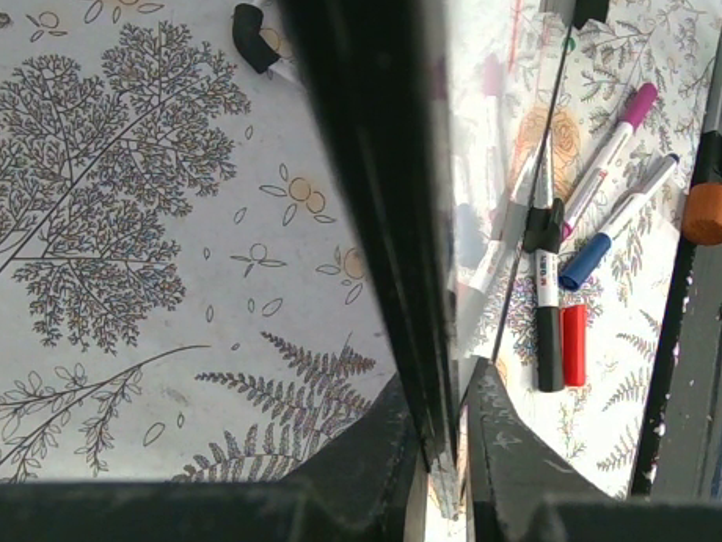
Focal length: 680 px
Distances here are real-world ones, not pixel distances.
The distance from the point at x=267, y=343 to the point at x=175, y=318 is 0.034 m.
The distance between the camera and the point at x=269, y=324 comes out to 0.255 m.
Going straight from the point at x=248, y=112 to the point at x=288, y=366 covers 0.097 m.
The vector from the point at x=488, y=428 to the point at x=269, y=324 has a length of 0.166 m.
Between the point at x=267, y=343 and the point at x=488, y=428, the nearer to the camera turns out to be the point at x=488, y=428.
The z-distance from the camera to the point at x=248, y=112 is 0.265 m.
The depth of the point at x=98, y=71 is 0.239 m.
